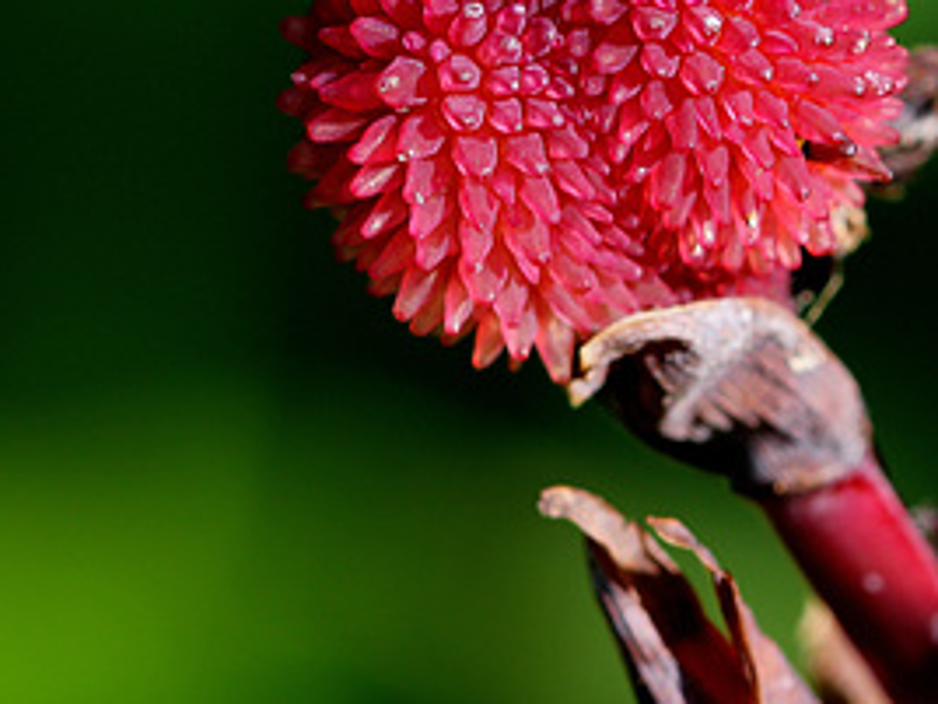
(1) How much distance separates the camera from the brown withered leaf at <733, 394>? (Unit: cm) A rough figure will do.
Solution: 10 centimetres
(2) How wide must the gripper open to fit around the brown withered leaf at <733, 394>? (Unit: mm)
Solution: 8 millimetres
